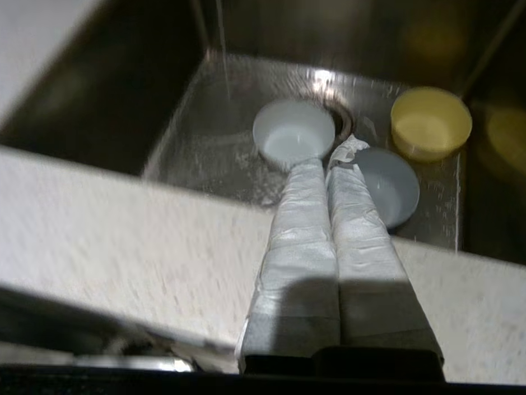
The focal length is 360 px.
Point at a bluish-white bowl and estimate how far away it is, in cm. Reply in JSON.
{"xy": [391, 185], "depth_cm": 52.2}
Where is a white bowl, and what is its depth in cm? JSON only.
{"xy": [293, 131], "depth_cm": 56.9}
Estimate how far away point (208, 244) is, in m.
0.26
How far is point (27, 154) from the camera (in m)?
0.35
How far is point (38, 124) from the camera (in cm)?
35.7
